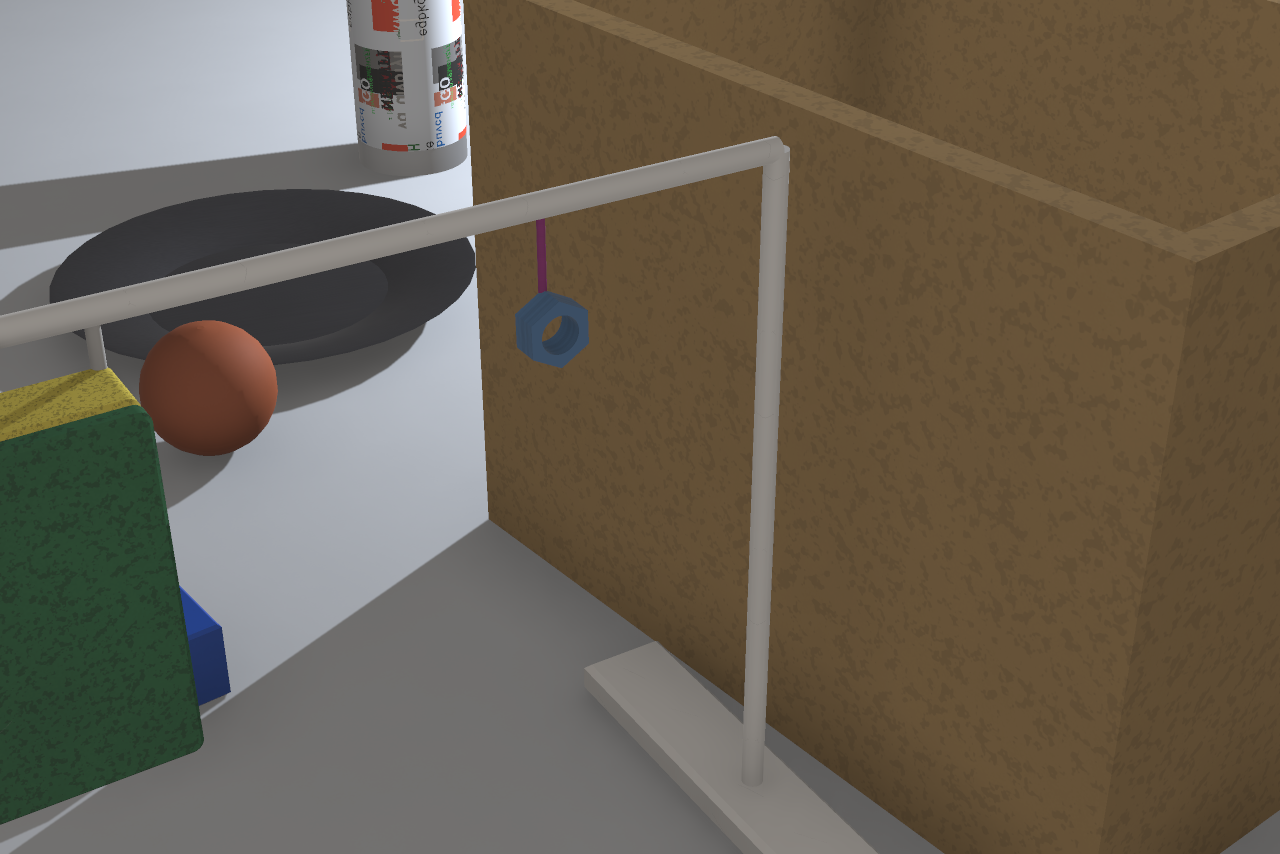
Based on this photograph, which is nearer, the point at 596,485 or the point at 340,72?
the point at 596,485

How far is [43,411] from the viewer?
38.1cm

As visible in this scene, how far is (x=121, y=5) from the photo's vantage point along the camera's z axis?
133.2cm

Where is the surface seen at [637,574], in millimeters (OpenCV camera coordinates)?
(-1, 53, 657)

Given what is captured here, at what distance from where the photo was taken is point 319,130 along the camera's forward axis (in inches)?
43.73

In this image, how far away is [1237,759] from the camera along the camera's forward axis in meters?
0.547

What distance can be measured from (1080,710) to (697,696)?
155mm

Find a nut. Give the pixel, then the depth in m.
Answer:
[564,338], 0.458 m

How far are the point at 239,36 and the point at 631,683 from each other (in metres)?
0.790

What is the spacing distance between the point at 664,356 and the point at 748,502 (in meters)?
0.056

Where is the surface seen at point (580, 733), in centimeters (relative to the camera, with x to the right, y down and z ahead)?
(-2.0, 10.3, 61.7)

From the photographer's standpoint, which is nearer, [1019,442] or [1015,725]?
[1019,442]

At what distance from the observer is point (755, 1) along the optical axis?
0.698m

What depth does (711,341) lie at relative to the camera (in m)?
0.578

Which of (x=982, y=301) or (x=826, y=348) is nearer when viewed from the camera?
(x=982, y=301)

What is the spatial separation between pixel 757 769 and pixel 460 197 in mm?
524

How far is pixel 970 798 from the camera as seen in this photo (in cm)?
54.8

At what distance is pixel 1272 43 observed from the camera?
601 mm
